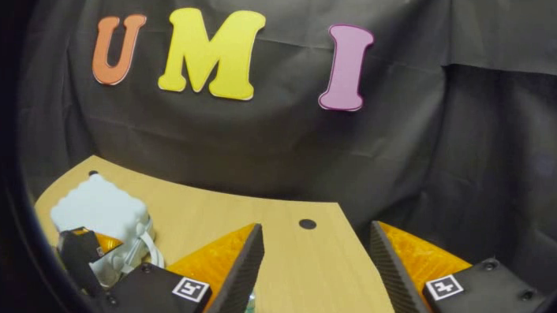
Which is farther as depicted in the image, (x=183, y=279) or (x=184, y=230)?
(x=184, y=230)

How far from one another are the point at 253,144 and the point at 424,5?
0.925 metres

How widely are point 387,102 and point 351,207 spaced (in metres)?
0.477

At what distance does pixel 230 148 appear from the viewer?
830 mm

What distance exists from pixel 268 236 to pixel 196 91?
0.547 metres

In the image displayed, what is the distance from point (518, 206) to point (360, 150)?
0.628 metres

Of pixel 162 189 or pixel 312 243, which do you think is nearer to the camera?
pixel 312 243

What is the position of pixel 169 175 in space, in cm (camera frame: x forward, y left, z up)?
(87.2, 41.1, -9.4)

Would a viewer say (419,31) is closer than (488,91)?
No

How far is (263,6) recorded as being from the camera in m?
0.677

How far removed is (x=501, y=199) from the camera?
1.906 ft

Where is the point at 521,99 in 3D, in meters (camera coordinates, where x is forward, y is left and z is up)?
(0.497, -0.784, 0.169)

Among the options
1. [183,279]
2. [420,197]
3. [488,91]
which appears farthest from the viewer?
[420,197]

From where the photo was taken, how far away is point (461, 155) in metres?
0.755

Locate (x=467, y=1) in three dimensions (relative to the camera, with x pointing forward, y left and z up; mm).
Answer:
(607, -771, 709)

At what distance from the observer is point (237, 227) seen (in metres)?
0.706

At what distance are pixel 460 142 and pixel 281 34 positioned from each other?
79.3 centimetres

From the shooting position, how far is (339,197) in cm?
90.8

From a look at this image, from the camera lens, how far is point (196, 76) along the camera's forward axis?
2.422 ft

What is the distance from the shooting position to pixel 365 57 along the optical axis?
73.2 centimetres

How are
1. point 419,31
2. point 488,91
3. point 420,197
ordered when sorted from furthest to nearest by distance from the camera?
point 420,197 > point 419,31 > point 488,91

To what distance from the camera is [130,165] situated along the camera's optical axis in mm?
876

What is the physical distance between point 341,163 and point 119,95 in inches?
34.96
